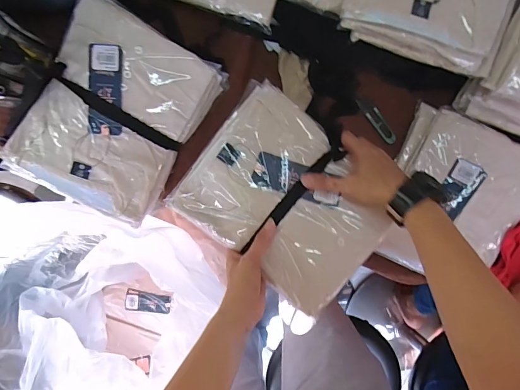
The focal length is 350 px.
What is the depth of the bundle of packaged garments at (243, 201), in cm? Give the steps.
Edge pixels: (212, 138), (365, 259)
Physical size ≈ 26.5 cm
Size in the image = √((365 - 212)² + (259 - 138)²) = 195 px
Distance = focal length × physical size / size in the image = 350 × 26.5 / 195 = 47.6 cm
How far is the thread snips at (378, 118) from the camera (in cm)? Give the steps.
Edge pixels: (358, 97), (393, 143)
Physical size ≈ 10.2 cm
Size in the image = √((393 - 358)² + (143 - 97)²) = 58 px
Distance = focal length × physical size / size in the image = 350 × 10.2 / 58 = 61.6 cm
